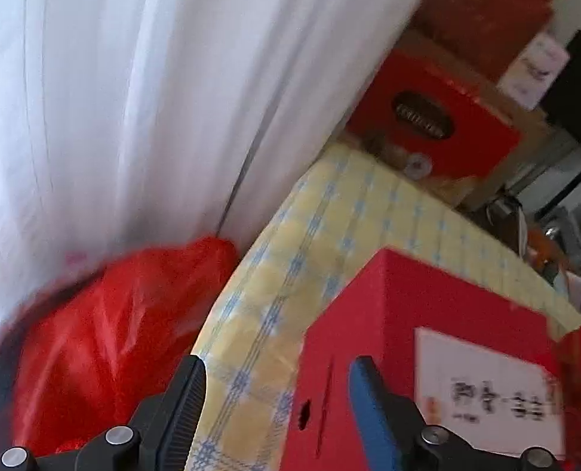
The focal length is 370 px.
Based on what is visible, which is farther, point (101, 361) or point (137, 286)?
point (137, 286)

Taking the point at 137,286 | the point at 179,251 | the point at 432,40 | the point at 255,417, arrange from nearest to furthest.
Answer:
the point at 255,417
the point at 137,286
the point at 179,251
the point at 432,40

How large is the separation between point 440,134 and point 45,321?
62.6cm

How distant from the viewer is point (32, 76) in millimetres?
172

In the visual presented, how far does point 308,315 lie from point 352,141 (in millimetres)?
487

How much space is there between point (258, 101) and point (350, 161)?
109 millimetres

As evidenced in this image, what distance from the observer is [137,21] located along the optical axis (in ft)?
0.658

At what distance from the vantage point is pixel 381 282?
14.4cm

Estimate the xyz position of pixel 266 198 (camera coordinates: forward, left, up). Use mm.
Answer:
(393, 26, 40)

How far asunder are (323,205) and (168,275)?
0.508 ft

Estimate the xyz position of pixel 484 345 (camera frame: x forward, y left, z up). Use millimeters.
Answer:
(137, -84, -45)

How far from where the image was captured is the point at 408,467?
0.211 ft

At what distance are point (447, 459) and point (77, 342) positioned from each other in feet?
0.991

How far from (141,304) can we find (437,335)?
24.9 centimetres

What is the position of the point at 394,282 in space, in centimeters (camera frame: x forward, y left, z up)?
(14.4, -4.2, -1.8)

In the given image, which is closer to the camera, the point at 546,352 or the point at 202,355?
the point at 546,352

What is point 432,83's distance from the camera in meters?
0.533

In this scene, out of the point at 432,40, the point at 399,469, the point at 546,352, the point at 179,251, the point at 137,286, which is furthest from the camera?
the point at 432,40

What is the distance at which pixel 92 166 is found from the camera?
0.277m

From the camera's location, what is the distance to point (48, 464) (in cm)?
5.9

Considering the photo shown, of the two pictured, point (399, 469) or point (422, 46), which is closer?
point (399, 469)

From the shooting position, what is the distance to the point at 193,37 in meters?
0.241

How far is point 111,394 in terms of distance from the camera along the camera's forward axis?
26.8 cm
